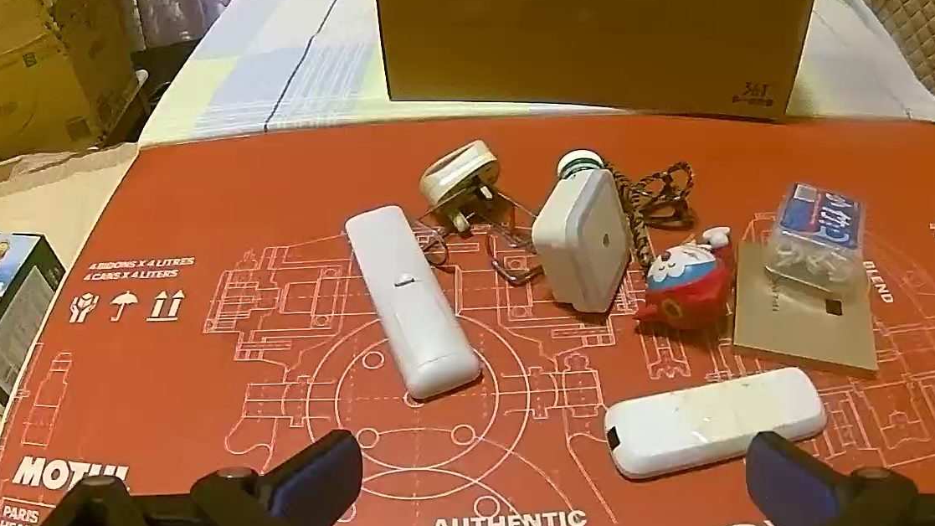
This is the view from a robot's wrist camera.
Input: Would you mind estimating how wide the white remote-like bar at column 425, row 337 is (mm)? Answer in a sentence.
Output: The width across the white remote-like bar at column 425, row 337 works out to 37 mm.
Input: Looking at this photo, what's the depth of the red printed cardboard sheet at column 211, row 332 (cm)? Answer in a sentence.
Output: The camera sees the red printed cardboard sheet at column 211, row 332 at a depth of 32.7 cm.
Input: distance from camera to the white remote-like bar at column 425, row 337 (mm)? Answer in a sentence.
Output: The white remote-like bar at column 425, row 337 sits 313 mm from the camera.
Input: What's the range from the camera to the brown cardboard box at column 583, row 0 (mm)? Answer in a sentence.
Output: The range from the camera to the brown cardboard box at column 583, row 0 is 424 mm.
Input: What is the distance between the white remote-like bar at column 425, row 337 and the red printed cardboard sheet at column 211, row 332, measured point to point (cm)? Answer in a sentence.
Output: In the real scene, the white remote-like bar at column 425, row 337 and the red printed cardboard sheet at column 211, row 332 are separated by 13.7 cm, point to point.
